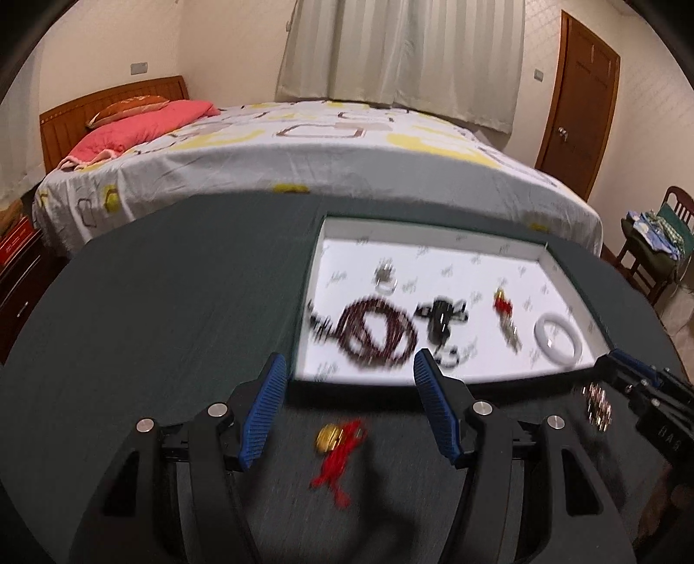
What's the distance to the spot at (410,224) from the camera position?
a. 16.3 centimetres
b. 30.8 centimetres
b
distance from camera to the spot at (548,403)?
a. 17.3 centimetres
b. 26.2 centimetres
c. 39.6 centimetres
a
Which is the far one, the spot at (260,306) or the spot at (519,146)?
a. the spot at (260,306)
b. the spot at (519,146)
b
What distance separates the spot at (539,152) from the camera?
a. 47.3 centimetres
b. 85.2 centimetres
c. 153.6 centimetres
c
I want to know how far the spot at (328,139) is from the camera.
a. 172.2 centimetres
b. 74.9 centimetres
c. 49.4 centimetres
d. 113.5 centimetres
c
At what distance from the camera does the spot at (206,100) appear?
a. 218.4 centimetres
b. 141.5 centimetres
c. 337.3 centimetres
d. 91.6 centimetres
b
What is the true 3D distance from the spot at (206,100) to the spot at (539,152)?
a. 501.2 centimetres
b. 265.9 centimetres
b
